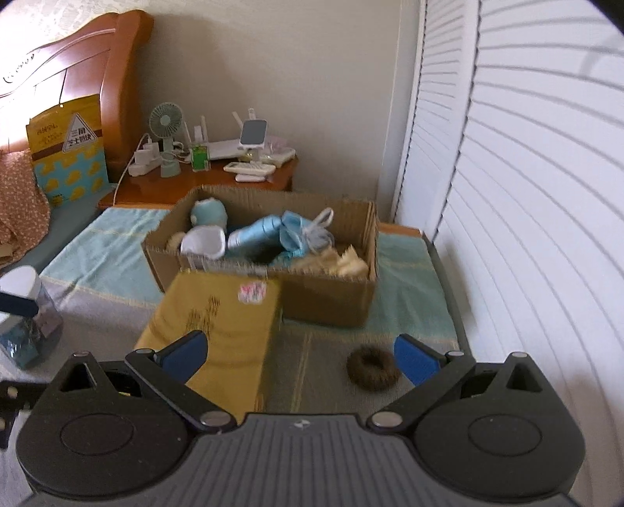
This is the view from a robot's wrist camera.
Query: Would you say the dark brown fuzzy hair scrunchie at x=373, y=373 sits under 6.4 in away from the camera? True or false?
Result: false
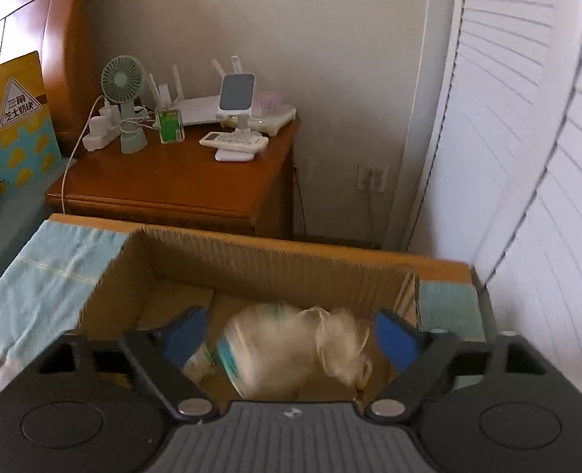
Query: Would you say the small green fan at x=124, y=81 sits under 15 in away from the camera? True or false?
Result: false
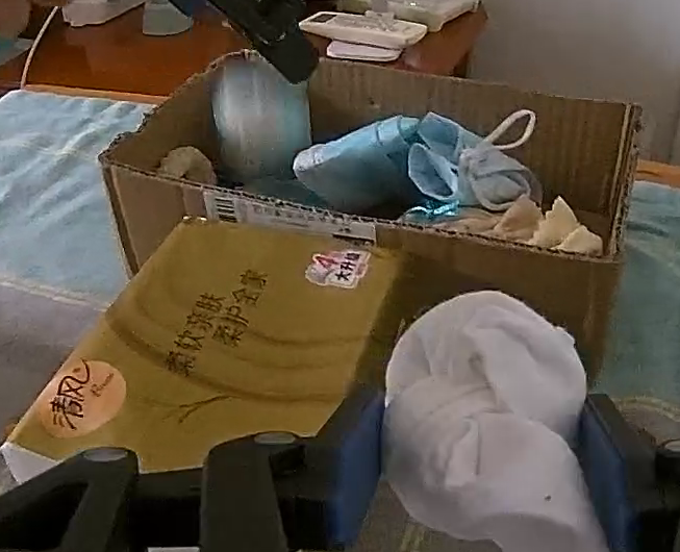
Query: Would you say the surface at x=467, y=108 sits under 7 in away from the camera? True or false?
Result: false
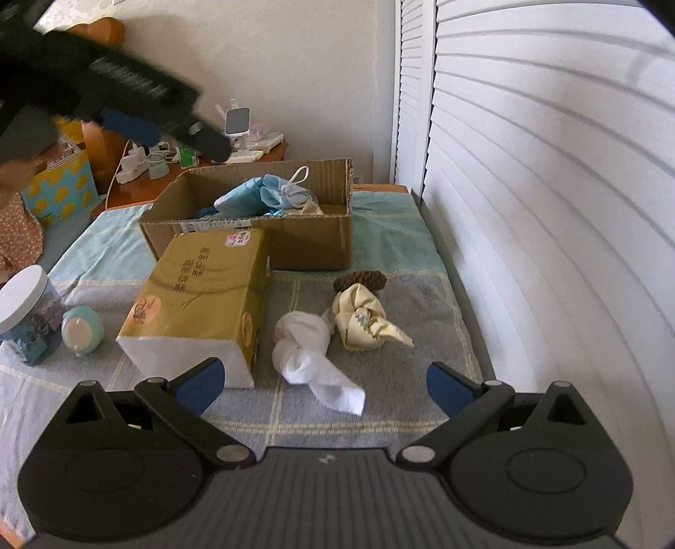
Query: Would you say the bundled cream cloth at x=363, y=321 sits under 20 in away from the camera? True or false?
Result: true
